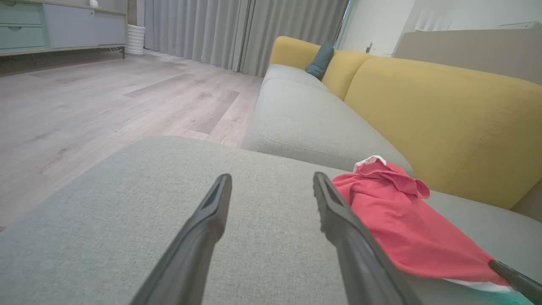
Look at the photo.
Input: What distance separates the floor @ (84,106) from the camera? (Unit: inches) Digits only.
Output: 47.1
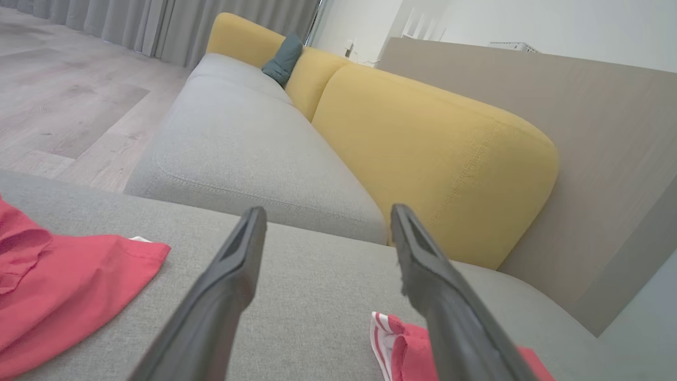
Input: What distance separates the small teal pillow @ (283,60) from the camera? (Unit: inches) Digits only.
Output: 90.8
